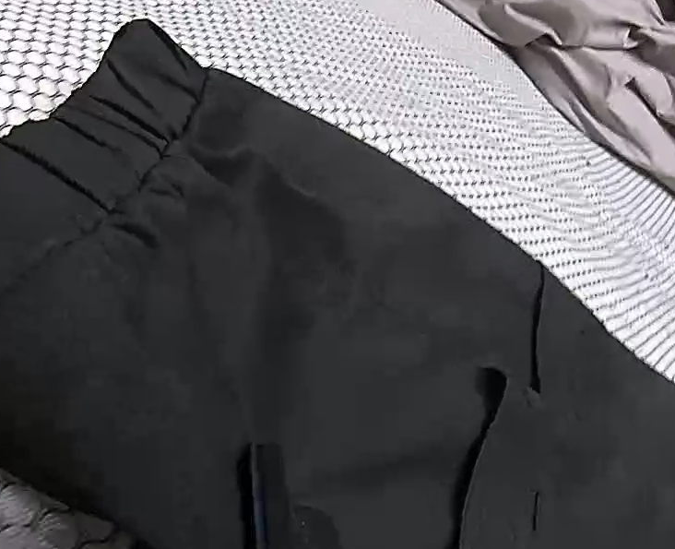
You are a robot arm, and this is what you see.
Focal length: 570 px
- Give me the range from the camera to the surface at [7, 40]. (Unit: inches)
= 9.6
- depth from camera for the surface at [590, 21]
(Unit: inches)
= 25.2
- From this vantage point, how far off is the surface at [29, 52]? (Unit: inches)
= 9.6
- How distant is the surface at [337, 16] from the surface at [7, 40]? (Unit: inches)
= 12.6
- farther from camera: the surface at [100, 20] or the surface at [337, 16]?
= surface at [337, 16]
- Please identify which of the surface at [331, 62] and the surface at [492, 51] is nearest the camera.
= surface at [331, 62]
